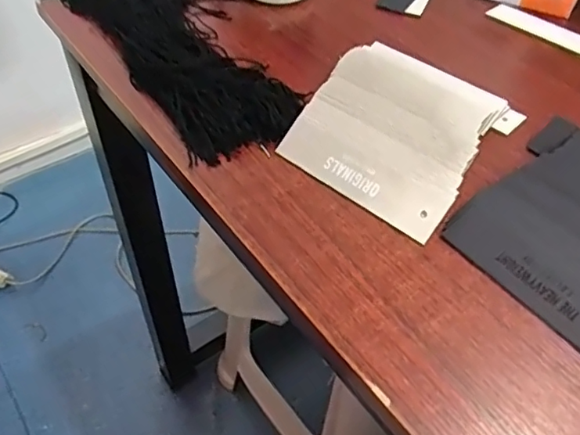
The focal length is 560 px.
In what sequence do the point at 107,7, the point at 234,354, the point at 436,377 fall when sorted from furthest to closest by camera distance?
the point at 234,354, the point at 107,7, the point at 436,377

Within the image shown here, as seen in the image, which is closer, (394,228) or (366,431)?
(394,228)

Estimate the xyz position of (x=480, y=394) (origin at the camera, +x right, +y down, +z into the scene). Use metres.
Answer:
(0.094, 0.087, 0.281)

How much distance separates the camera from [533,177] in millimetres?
367

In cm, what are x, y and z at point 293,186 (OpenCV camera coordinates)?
(0.2, -2.1, 38.2)

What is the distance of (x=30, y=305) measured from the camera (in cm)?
118.2

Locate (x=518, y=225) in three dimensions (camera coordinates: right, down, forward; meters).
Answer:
(0.140, 0.005, 0.348)

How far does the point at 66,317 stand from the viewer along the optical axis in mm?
1179

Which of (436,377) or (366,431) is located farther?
(366,431)

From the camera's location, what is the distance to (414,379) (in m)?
0.29

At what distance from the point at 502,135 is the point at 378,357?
22.6 centimetres

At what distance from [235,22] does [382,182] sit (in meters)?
0.28

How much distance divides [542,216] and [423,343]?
0.388 feet

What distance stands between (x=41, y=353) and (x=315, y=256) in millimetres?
992

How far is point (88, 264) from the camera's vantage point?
4.107 feet

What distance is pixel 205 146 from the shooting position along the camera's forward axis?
0.40 meters

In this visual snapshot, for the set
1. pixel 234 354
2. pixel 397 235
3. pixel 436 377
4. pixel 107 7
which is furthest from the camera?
pixel 234 354

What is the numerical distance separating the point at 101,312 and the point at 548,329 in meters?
1.05

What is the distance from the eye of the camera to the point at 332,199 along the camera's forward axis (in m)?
0.38

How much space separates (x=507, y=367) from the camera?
0.29 meters

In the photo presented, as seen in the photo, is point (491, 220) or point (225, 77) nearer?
point (491, 220)

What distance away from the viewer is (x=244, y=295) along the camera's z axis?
728 millimetres

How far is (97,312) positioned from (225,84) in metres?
0.91
